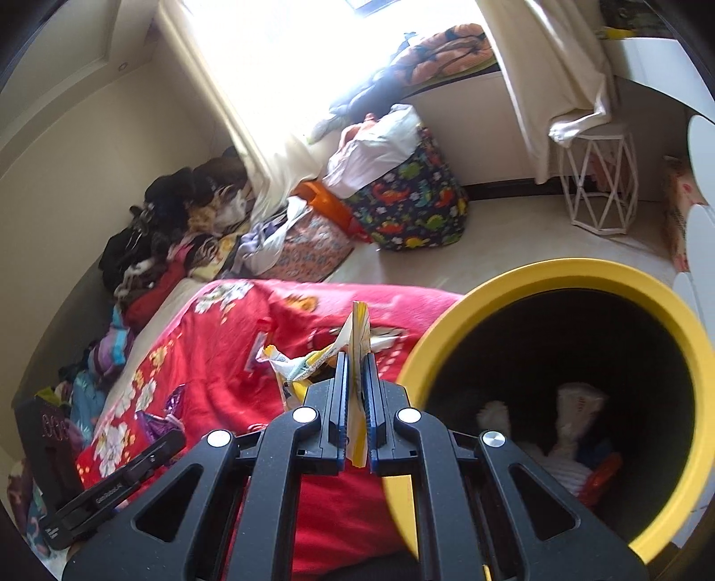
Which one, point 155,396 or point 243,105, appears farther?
point 243,105

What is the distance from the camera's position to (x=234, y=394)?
1.084 ft

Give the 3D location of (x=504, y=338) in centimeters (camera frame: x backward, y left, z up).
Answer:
(-23.0, -14.1, -4.3)

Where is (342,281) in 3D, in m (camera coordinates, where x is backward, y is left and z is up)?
(-1.432, 0.071, 0.058)

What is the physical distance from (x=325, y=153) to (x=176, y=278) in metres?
1.247

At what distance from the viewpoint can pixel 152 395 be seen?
458mm

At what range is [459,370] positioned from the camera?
223 mm

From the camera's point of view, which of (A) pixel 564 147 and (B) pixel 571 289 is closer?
(B) pixel 571 289

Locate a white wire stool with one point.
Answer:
[599,191]

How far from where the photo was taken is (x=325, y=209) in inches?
61.57

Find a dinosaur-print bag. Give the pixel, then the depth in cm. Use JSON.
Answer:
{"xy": [411, 210], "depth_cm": 108.3}

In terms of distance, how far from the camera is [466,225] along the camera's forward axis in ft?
4.019

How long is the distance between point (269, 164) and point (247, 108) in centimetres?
43.1

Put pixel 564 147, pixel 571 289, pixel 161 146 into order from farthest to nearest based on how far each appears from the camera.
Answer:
pixel 161 146 → pixel 564 147 → pixel 571 289

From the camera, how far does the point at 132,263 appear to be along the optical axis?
1349mm

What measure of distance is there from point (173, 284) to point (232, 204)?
2.097 feet

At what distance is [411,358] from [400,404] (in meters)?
0.127

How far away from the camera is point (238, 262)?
1519 millimetres

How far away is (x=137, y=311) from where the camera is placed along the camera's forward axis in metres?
1.211

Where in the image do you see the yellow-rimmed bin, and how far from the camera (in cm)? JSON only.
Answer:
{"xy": [581, 273], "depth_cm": 18.3}
